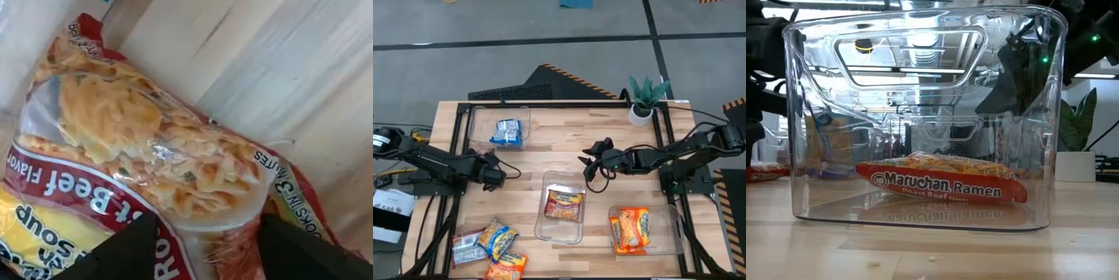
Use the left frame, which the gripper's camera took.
Operator: To get my fingers lined up with the red beef packet seen at column 155, row 181, which way and how far do I move sideways in mm?
Robot: 17 mm left
Operator: vertical offset of the red beef packet seen at column 155, row 181 from the tool axis in the gripper's frame in mm?
Robot: 21 mm up
